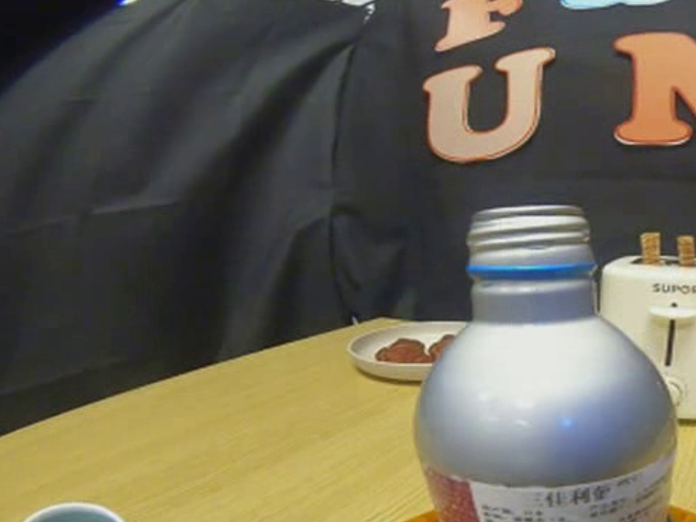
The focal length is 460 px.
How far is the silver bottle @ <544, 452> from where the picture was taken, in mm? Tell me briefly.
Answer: 74 mm.
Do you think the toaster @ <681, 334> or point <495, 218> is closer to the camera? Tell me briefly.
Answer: point <495, 218>
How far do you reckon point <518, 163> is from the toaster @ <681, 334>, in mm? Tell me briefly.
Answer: It comes to 592 mm.
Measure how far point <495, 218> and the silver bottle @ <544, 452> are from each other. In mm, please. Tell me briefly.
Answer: approx 59 mm
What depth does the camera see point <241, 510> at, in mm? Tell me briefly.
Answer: 274 mm or so.
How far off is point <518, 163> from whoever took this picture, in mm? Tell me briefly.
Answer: Its depth is about 818 mm.
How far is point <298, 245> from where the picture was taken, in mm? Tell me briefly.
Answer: Maybe 1059 mm.
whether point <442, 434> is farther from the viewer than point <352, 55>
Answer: No
